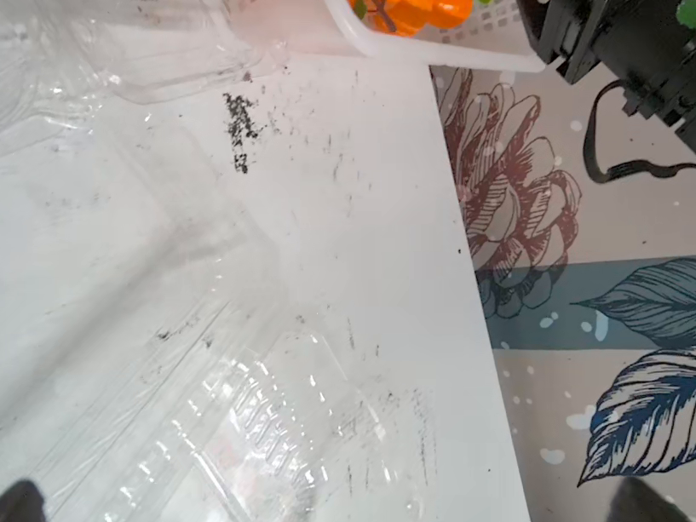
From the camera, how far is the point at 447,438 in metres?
0.52

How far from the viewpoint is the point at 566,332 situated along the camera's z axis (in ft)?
2.06

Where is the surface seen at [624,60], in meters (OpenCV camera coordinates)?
(0.136, -0.094, 0.278)

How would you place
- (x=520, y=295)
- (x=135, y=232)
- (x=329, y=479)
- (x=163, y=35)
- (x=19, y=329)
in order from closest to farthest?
1. (x=19, y=329)
2. (x=135, y=232)
3. (x=163, y=35)
4. (x=329, y=479)
5. (x=520, y=295)

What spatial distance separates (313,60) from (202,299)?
0.20m

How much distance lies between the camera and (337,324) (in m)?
0.41

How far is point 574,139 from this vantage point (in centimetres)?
56.7

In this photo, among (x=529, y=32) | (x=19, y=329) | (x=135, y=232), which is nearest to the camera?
(x=19, y=329)

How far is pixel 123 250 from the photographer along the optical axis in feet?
0.91

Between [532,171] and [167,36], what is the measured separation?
1.367ft

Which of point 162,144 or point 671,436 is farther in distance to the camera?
point 671,436

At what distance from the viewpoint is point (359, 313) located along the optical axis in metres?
0.43

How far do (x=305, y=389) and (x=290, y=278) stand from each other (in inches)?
2.59

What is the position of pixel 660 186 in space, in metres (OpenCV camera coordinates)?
(0.284, -0.067, 0.533)

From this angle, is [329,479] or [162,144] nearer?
[162,144]

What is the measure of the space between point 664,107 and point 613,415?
1.385ft

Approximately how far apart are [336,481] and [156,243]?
19.5cm

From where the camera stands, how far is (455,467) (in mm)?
520

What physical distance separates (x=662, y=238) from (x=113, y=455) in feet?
1.61

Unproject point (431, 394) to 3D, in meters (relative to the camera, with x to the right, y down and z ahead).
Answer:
(0.068, 0.100, 0.500)

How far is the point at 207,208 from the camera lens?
32.3 cm

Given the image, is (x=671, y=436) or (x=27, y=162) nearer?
(x=27, y=162)

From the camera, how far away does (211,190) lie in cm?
32.7
